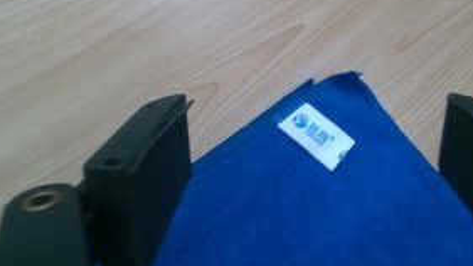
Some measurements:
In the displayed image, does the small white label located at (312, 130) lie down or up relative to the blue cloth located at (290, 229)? Up
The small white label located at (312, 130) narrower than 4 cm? Yes
